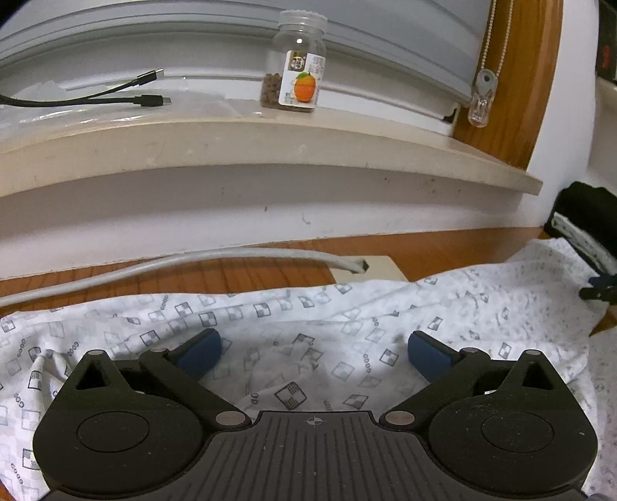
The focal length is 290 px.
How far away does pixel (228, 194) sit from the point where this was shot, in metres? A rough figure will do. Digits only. 0.21
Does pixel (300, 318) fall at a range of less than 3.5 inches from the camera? no
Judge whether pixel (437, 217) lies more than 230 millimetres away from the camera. yes
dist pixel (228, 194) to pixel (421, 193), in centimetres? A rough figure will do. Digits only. 20
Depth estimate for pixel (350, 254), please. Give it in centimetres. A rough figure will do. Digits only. 26
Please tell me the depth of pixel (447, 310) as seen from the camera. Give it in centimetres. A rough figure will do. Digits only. 19
